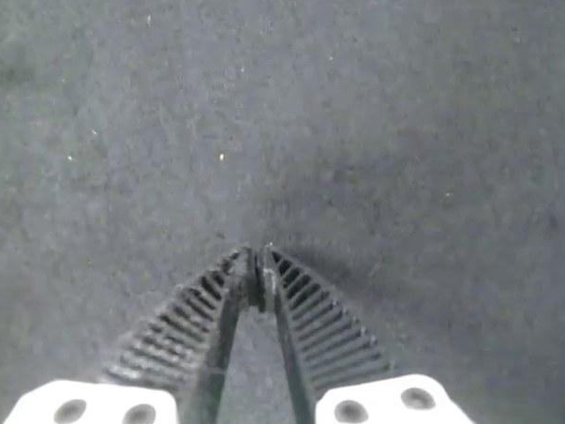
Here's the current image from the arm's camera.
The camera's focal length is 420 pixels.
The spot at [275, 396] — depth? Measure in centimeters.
13.7 centimeters
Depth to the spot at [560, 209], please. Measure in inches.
5.1 inches
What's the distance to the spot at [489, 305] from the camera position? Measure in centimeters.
13.2 centimeters
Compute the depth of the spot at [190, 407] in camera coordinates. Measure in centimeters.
7.9 centimeters
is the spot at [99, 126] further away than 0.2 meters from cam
nope
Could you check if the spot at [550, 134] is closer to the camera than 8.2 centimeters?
nope
